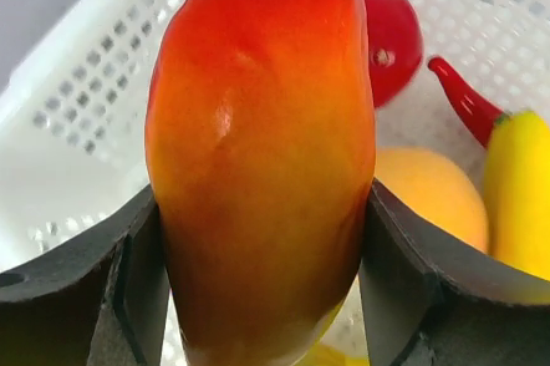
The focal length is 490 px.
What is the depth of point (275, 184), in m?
0.105
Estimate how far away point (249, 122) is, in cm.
10.2
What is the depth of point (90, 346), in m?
0.074
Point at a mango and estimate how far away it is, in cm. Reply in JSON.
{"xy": [259, 101], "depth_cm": 10.2}
